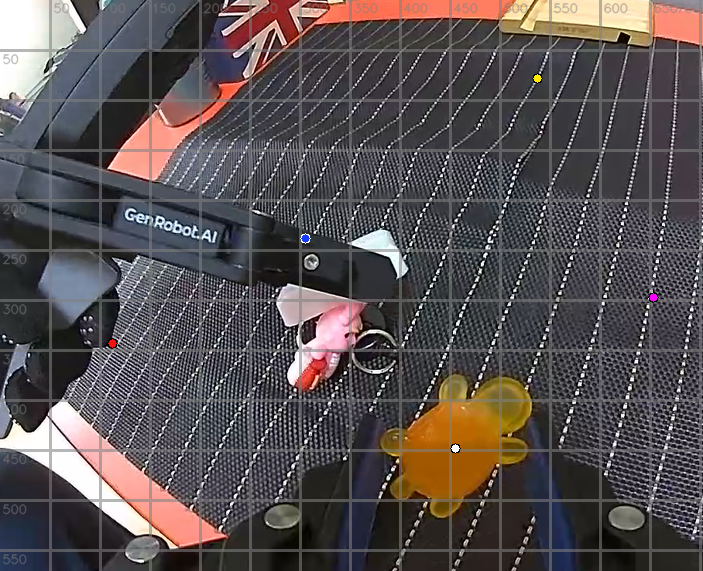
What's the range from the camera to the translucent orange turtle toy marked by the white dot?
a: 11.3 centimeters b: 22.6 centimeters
a

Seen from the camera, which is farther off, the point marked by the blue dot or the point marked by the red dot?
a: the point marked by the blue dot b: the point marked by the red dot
b

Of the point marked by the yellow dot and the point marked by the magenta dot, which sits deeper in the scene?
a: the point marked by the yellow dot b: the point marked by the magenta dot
a

